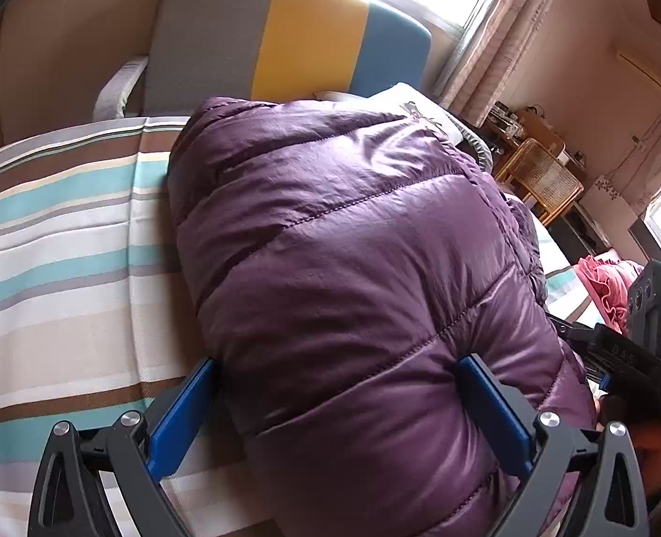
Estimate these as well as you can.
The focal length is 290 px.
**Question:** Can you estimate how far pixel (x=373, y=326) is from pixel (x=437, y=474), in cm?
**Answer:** 6.0 centimeters

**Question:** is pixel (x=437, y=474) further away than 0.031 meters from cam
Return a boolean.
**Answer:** true

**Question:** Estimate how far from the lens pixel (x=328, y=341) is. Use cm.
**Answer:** 9.4 centimeters

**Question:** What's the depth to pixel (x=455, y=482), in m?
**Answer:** 0.075 meters

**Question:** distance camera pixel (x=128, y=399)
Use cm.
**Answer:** 10.7 centimeters

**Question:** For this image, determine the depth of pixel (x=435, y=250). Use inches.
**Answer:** 4.7 inches

